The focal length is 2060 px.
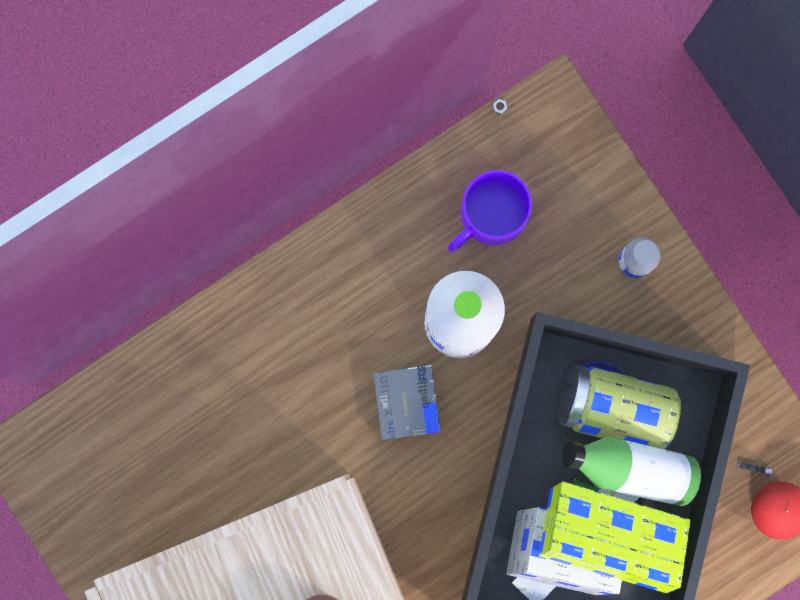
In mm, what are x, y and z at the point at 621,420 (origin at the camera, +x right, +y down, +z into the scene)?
(263, 143, 2442)

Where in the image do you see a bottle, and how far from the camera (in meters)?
(636, 469), 2.406 meters

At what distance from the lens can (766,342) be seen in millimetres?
3484

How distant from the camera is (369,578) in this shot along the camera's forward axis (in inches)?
89.94

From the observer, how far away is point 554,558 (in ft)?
7.853

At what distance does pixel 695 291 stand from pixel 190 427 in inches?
25.60

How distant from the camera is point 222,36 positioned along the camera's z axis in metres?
3.523

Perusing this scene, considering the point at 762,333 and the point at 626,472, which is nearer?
the point at 626,472

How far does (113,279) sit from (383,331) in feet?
1.879

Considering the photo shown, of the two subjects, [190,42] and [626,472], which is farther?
[190,42]

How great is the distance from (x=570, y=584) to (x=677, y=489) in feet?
0.556

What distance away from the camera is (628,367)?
2553 mm

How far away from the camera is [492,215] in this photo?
2566mm

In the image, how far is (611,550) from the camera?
2.389 m

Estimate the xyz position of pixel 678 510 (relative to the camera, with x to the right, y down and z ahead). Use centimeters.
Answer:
(34.4, 26.0, 254.0)

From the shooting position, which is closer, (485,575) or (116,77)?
(485,575)

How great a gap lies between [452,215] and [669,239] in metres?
0.272

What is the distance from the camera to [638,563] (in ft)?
7.857
